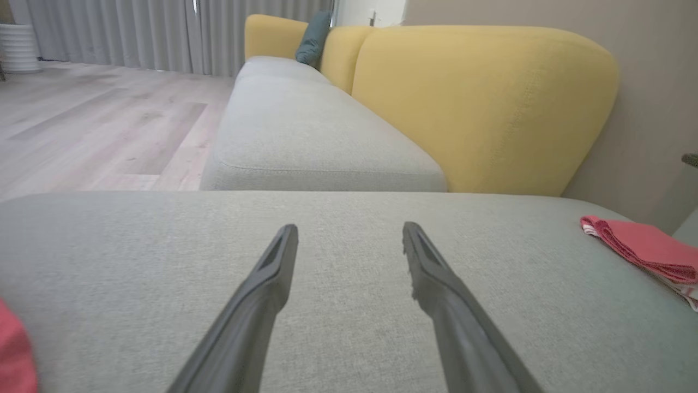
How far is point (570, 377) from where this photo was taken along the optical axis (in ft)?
0.621

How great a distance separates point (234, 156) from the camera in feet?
1.716

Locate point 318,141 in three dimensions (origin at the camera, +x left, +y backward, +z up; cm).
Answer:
(6.9, -60.8, 15.3)

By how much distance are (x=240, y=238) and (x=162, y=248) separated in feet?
0.221

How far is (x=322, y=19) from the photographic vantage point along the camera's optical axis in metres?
2.035

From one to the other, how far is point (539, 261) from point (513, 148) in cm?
37.6

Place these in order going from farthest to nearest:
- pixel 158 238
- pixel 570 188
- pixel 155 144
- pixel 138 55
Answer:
pixel 138 55 > pixel 155 144 > pixel 570 188 > pixel 158 238

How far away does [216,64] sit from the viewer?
3131 millimetres

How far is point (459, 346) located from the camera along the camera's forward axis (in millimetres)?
61

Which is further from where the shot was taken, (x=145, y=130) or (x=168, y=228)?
(x=145, y=130)

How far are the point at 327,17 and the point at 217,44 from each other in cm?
173.6

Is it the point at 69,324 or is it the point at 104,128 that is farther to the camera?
the point at 104,128

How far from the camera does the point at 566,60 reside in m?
0.510

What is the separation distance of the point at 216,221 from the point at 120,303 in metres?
0.117

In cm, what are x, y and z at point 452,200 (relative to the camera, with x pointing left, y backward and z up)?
(-16.8, -43.0, 1.4)

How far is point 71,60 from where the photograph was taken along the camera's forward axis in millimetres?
2679

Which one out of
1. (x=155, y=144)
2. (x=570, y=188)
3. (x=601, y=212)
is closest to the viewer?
(x=601, y=212)

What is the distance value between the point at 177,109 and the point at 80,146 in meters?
0.769

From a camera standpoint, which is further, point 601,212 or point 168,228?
point 601,212

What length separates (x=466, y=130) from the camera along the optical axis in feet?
2.166

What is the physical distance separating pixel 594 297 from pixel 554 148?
472 millimetres

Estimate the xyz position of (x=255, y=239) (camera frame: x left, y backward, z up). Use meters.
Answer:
(0.093, -0.266, -0.031)

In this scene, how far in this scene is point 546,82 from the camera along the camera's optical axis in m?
0.521
